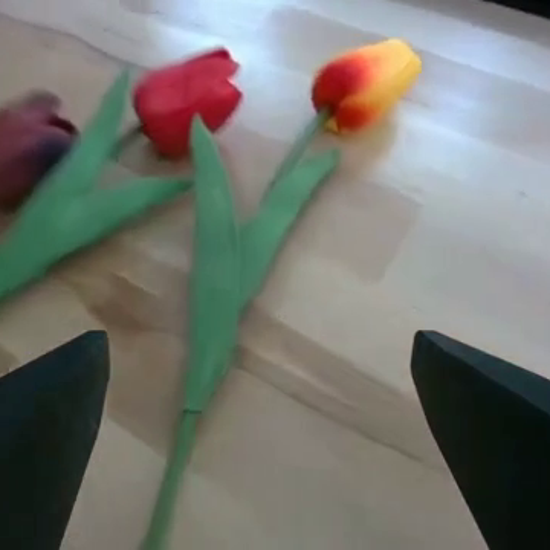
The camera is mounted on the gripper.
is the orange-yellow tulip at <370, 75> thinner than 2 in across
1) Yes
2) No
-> 1
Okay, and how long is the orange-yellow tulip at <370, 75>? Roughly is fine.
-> 2 in
